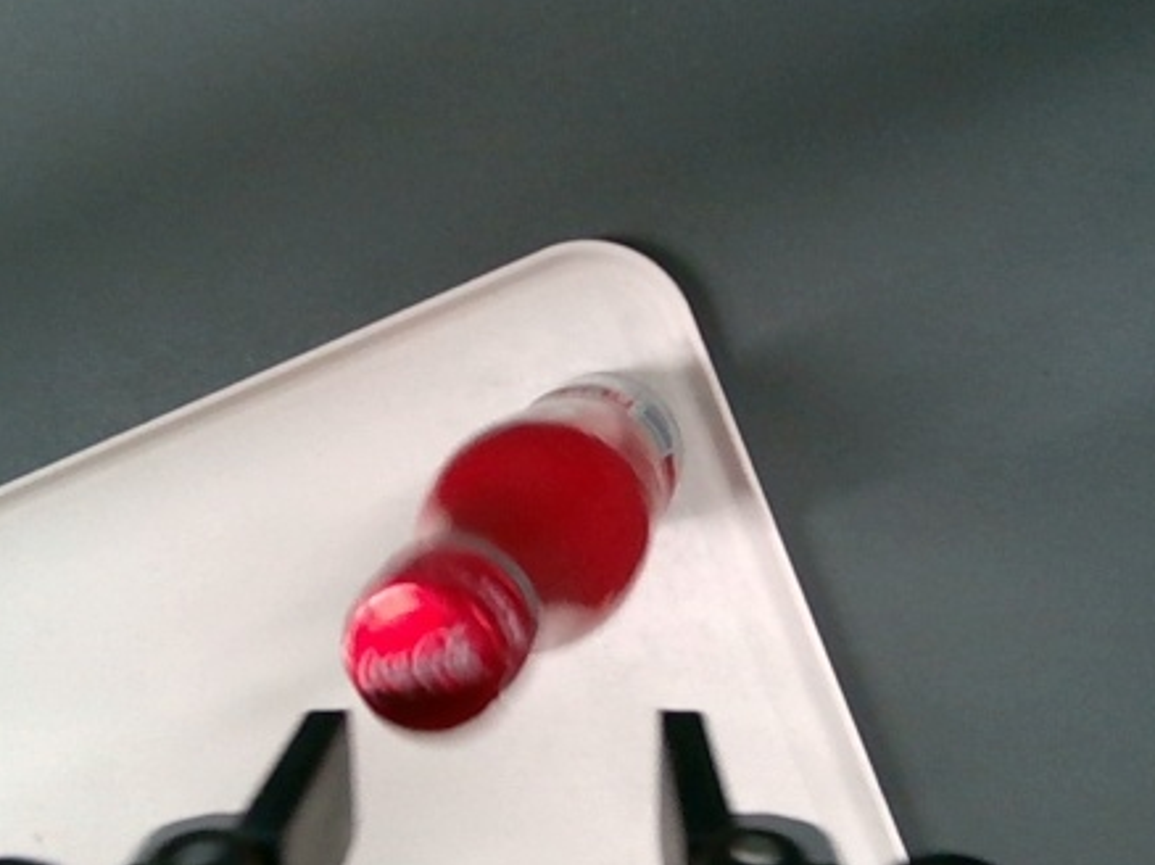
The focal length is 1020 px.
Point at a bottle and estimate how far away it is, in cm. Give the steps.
Pixel: (536, 518)
Endpoints: (438, 478), (588, 627)
Span in the image = sqrt((588 - 438)^2 + (627 - 478)^2) = 211 px
Physical span ≈ 4.6 cm
Depth = focal length * physical span / span in the image = 1020 * 4.6 / 211 = 22.2 cm
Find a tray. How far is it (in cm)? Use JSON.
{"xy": [69, 665], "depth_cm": 36.7}
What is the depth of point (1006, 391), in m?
0.310
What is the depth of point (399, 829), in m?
0.359
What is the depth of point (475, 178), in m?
0.322
